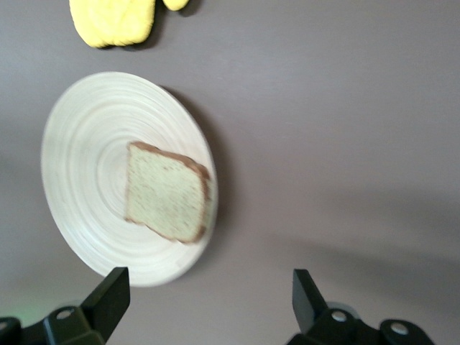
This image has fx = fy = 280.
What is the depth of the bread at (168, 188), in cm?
37.8
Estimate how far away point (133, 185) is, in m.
0.38
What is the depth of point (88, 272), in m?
0.49
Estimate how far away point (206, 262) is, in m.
0.40
